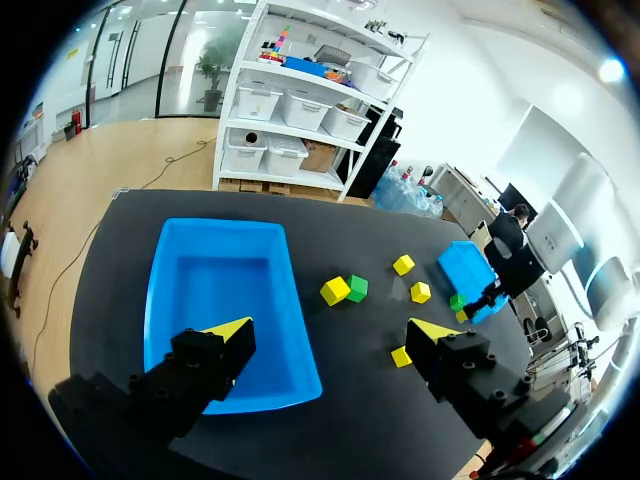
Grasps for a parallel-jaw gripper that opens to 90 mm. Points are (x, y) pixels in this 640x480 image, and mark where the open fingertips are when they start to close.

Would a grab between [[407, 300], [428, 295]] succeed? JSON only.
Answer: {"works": true}

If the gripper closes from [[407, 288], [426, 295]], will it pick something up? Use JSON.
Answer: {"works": true}

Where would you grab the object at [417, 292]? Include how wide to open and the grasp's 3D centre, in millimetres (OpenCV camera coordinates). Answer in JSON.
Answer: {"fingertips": [[407, 278], [418, 310]], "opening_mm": 76, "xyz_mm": [171, 102, 402]}

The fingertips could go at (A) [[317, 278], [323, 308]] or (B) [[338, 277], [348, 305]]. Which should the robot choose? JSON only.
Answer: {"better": "B", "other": "slips"}

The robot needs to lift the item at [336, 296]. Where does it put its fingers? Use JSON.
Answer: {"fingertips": [[345, 277], [353, 305]]}

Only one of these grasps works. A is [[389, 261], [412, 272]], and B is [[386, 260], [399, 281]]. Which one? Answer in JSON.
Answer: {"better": "A", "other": "misses"}

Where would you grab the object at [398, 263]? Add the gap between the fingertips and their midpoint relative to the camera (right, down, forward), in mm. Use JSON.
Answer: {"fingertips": [[390, 254], [411, 280]], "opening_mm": 76, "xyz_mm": [157, 51, 442]}

